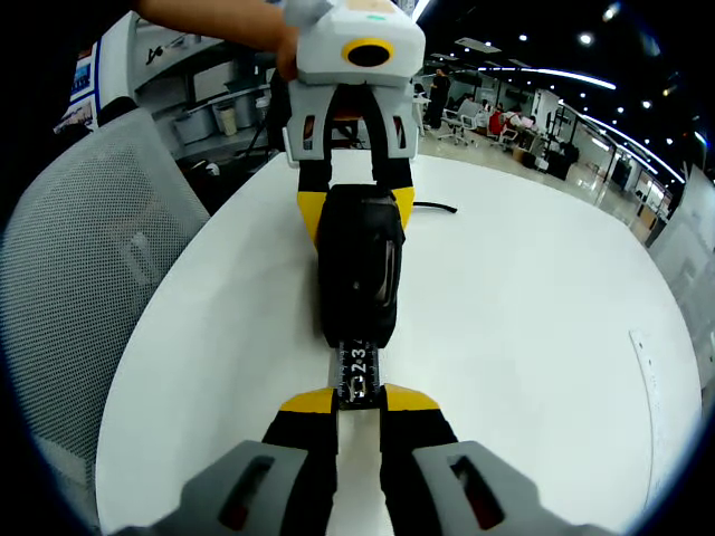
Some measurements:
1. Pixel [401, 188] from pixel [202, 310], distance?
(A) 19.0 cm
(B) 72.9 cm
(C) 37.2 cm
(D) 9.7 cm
A
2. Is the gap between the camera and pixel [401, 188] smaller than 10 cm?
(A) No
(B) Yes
A
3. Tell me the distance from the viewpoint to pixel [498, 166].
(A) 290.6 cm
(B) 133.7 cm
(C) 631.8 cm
A
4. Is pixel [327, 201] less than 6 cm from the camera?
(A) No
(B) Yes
A
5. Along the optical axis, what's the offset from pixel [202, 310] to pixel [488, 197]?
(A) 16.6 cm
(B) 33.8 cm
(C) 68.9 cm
A
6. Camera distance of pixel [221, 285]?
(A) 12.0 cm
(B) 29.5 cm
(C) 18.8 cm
C
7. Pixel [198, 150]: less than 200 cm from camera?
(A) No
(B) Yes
B
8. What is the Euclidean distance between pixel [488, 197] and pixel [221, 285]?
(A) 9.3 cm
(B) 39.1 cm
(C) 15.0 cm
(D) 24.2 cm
B
